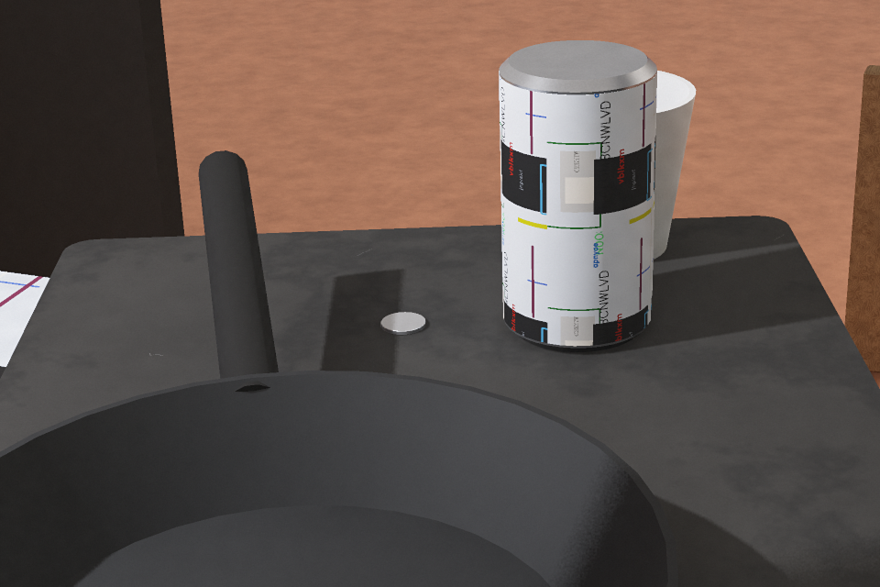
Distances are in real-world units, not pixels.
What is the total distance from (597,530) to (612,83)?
207 mm

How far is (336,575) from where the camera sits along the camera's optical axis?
55.9 cm

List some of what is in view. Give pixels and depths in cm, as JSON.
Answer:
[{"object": "coin", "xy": [403, 323], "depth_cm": 74.3}]

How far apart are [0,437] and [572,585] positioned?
0.834 feet

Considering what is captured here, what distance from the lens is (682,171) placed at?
3.226 metres

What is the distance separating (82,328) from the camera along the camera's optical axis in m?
0.754

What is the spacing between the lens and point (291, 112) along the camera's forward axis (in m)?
3.640

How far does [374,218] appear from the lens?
120.09 inches

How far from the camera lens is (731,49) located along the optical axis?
13.044ft

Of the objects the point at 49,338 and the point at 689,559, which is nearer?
the point at 689,559

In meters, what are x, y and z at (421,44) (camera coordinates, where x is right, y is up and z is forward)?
(-0.046, 0.616, 4.099)

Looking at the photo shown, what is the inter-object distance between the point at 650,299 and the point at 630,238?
40mm

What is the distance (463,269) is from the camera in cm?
80.1

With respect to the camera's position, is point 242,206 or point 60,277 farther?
point 60,277

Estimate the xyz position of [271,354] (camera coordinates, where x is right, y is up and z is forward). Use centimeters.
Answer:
(-6.4, -2.3, 62.6)

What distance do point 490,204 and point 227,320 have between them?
8.100ft

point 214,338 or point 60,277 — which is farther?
point 60,277

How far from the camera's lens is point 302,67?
12.965ft
